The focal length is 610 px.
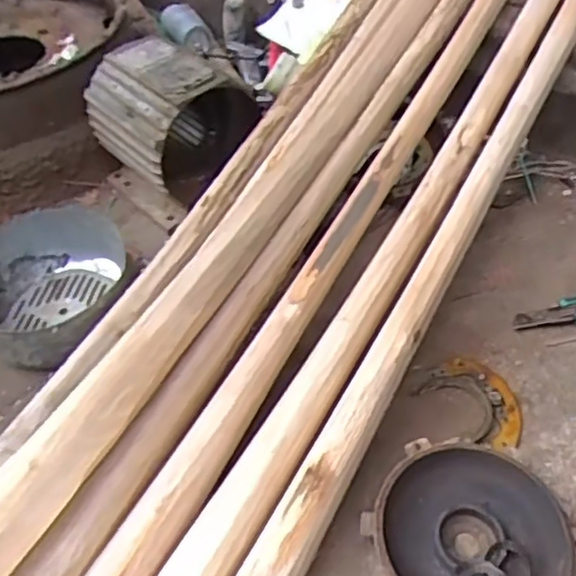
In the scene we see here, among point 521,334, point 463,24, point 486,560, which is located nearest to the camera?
point 486,560

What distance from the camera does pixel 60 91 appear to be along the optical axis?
2.554 feet

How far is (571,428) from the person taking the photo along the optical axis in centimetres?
56.8

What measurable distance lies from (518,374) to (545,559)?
17.8 cm

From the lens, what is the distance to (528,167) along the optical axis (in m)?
0.815

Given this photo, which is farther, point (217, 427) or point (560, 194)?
point (560, 194)

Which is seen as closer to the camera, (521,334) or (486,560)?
(486,560)

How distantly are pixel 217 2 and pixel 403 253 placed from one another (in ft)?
2.546

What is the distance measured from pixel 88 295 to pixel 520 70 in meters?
0.580

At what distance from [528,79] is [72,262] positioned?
22.71 inches

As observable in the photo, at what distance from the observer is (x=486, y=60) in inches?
31.12

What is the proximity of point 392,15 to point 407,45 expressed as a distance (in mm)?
54

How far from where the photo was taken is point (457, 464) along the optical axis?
52.3 cm

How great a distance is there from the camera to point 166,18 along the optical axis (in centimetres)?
105.9

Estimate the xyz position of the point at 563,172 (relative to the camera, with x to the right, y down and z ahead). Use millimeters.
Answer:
(362, -152, 804)

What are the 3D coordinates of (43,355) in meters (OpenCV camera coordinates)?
(-0.245, 0.068, 0.613)

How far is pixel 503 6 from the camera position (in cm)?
79.8

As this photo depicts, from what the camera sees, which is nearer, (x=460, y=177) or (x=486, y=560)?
(x=486, y=560)

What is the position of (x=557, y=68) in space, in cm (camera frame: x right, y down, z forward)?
(31.8, -25.9, 72.2)

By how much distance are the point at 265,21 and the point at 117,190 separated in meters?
0.366

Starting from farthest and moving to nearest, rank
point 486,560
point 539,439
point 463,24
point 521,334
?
point 463,24
point 521,334
point 539,439
point 486,560

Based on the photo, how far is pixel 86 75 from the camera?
2.543 feet

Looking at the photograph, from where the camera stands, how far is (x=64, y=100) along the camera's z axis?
2.575 feet
